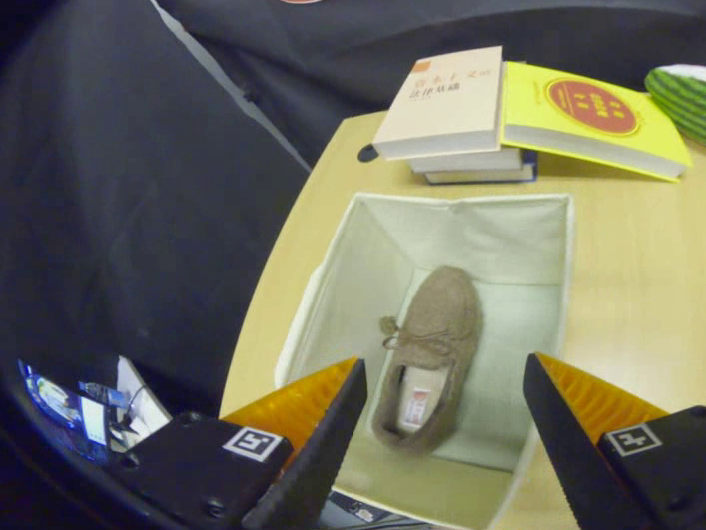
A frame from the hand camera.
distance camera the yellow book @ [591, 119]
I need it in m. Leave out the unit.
0.270

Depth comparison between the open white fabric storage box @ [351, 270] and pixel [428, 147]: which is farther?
pixel [428, 147]

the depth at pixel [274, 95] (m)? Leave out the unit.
0.765

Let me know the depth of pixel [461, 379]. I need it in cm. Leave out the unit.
30.5

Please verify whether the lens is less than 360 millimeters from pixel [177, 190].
no

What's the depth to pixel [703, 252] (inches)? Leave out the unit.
7.8

